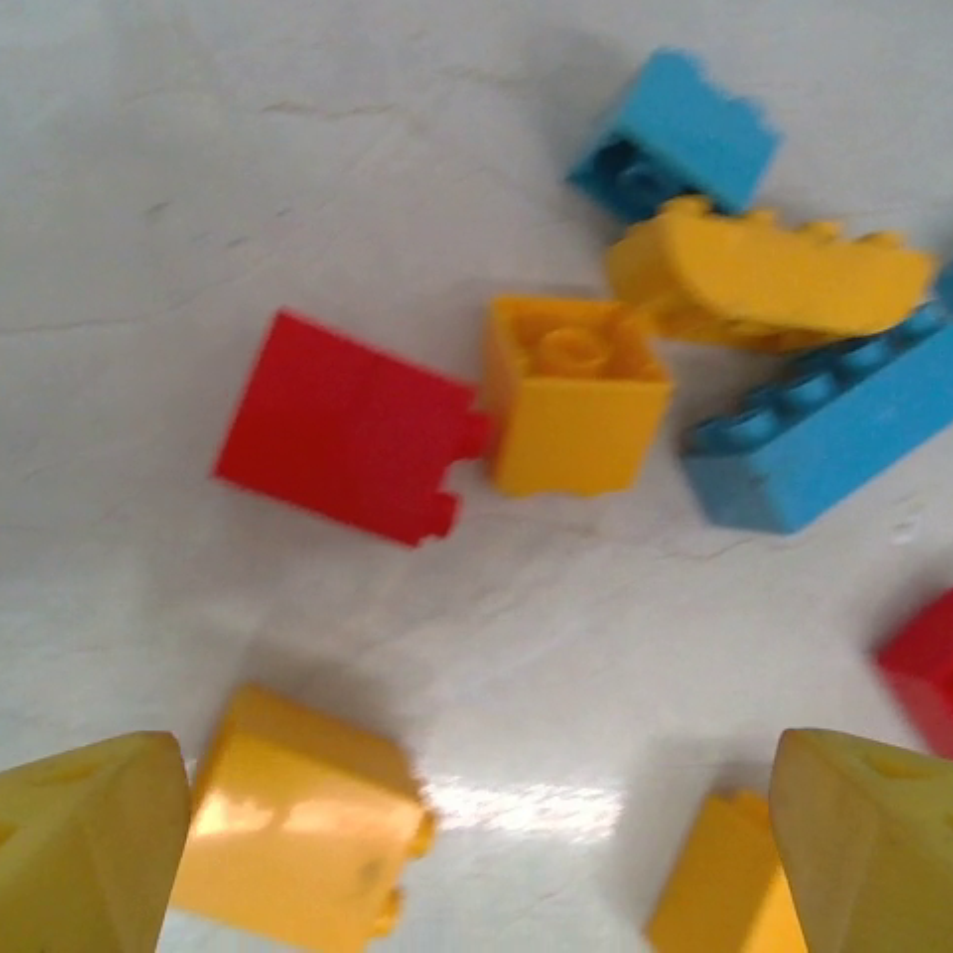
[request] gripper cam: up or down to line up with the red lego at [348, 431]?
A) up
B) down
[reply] A
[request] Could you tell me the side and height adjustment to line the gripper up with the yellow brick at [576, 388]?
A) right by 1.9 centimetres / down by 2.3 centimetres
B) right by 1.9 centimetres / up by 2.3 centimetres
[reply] B
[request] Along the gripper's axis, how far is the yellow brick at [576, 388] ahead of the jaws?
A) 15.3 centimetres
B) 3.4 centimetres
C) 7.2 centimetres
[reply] C
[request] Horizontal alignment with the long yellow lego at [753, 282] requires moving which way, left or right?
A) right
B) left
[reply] A
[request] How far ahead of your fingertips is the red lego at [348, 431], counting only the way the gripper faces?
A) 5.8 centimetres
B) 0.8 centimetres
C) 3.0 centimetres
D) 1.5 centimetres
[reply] A
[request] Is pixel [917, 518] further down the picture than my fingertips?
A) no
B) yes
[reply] A
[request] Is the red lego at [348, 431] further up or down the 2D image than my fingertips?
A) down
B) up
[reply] B
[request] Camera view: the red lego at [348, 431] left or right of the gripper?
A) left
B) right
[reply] A
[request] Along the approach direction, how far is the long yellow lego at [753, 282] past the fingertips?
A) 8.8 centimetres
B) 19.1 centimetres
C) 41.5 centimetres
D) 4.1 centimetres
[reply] A
